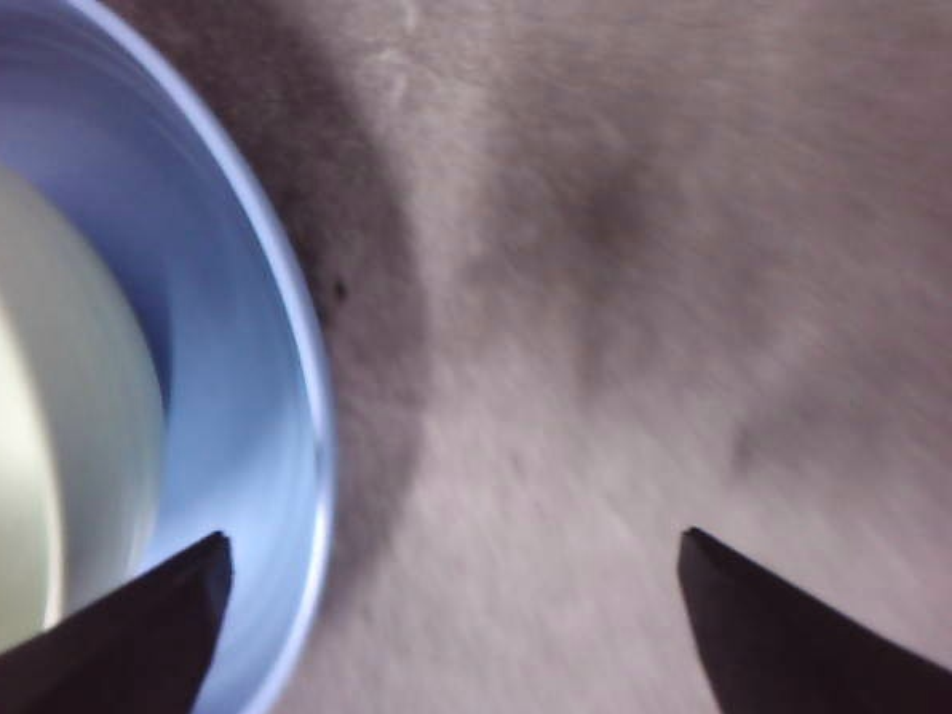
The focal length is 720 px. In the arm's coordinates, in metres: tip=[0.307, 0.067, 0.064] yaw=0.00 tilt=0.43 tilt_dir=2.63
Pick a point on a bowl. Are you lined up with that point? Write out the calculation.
Bowl: pixel (45, 83)
Going straight down, the gripper lands at: (522, 490)
Offset right in the image ≈ -0.118 m
Offset up in the image ≈ 0.090 m
Image right, in the arm's axes = (cos(yaw), sin(yaw)) = (cos(0.00), sin(0.00)) = (1.000, 0.000)
Image up, in the arm's axes = (-sin(yaw), cos(yaw)) = (0.000, 1.000)
Move = offset right × image right + offset up × image up = -0.118 × (1.000, 0.000) + 0.090 × (0.000, 1.000) = (-0.118, 0.090) m
Target = tip + move = (0.307, 0.067) + (-0.118, 0.090) = (0.189, 0.157) m
Distance to move = √((-0.118)² + 0.090²) = 0.148 m
Lined up (within 0.02 m)? 0.148 ≥ 0.02, so no
